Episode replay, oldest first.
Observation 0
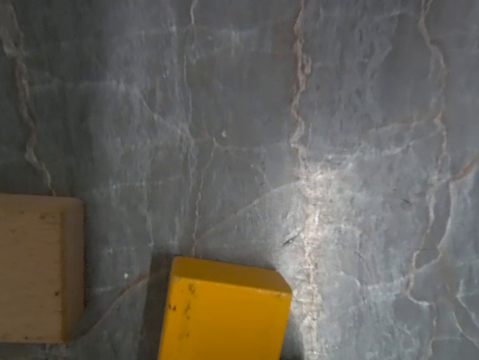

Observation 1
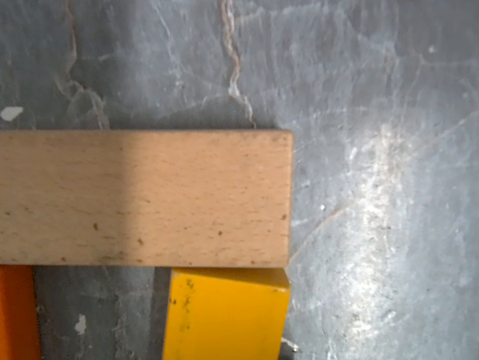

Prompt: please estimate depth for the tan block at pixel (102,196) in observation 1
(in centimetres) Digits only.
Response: 8

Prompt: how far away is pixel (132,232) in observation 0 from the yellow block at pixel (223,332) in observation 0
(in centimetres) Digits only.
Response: 3

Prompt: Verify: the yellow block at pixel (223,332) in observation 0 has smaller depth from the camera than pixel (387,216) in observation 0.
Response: Yes

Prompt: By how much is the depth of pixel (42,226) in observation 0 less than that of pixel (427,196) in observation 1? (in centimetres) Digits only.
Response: 2

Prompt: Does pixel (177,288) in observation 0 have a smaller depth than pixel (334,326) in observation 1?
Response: Yes

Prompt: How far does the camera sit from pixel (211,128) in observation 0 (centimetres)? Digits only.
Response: 9

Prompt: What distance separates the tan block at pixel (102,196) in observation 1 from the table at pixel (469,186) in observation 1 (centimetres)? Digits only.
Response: 9

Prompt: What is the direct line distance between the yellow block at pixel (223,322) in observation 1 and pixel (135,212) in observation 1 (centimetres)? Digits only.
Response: 3

